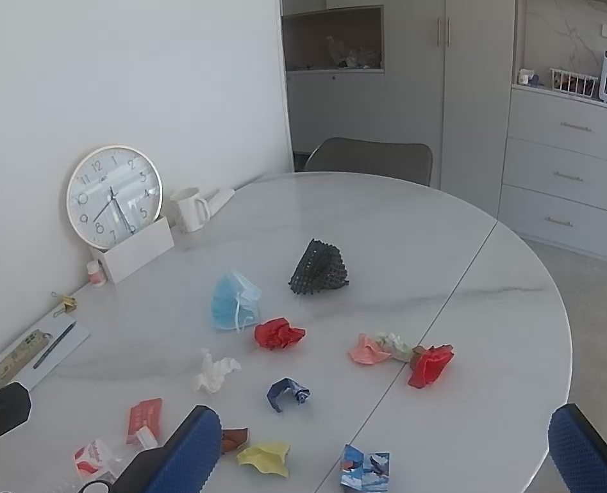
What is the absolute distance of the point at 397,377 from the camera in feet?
1.70

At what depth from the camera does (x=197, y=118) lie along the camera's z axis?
1.09 metres

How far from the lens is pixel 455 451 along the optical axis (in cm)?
39.9

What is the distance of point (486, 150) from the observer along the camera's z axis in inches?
76.86

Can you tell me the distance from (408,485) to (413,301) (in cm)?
34.0

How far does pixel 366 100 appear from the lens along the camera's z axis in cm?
223.9

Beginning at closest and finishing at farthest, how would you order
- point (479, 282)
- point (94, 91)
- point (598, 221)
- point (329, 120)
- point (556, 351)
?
1. point (556, 351)
2. point (479, 282)
3. point (94, 91)
4. point (598, 221)
5. point (329, 120)

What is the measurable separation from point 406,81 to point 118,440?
2146 millimetres

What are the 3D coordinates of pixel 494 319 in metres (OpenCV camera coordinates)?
(0.312, 0.118, 0.586)

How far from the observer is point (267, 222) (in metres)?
0.97

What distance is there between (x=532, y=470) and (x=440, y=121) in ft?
6.61

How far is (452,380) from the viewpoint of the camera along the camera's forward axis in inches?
19.48

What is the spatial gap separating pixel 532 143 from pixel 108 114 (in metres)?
1.92

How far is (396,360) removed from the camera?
0.55 meters

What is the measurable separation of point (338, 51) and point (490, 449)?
8.068 ft

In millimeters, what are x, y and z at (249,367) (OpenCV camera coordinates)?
(-86, 179, 572)

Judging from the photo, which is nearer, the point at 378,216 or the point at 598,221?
the point at 378,216

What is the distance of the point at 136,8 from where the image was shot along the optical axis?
0.81 m

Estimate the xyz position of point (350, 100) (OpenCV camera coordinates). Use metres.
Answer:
(0.253, -0.903, 2.297)

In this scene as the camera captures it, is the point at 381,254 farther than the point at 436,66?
No

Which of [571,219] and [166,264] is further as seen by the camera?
[571,219]

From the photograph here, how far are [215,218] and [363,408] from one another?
70.6 centimetres

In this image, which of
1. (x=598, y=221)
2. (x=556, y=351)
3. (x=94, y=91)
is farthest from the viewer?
(x=598, y=221)
